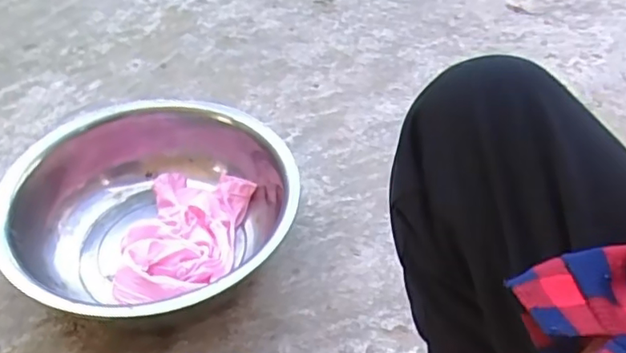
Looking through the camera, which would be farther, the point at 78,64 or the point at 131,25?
the point at 131,25

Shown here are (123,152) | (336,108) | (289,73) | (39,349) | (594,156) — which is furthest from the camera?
(289,73)

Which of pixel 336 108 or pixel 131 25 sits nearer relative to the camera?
pixel 336 108

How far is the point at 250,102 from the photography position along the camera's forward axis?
1.147 meters

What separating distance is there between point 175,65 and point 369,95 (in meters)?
0.412

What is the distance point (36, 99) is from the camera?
112.5 centimetres

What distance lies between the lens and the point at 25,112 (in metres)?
1.093

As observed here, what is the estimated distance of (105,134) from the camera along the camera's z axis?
0.889 meters

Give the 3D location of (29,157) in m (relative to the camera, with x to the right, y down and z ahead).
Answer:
(-0.352, -0.023, 0.729)

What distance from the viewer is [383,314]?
29.95 inches

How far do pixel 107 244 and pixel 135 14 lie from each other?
30.13 inches

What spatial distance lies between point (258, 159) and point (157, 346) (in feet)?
1.038

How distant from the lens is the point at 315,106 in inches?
44.56

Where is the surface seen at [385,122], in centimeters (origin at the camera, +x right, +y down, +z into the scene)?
(13.2, -9.9, 108.4)

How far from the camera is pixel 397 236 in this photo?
41.1 cm

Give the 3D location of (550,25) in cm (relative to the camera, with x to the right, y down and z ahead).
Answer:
(55.5, -35.3, 138.8)

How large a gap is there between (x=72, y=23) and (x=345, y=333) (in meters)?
1.036

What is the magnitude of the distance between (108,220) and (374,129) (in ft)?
1.579

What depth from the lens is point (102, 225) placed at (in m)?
0.875

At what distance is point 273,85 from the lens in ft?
3.911

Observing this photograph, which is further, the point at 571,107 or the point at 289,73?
the point at 289,73

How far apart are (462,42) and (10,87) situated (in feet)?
3.185

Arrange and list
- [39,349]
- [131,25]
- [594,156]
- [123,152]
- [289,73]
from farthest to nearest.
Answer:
[131,25] → [289,73] → [123,152] → [39,349] → [594,156]
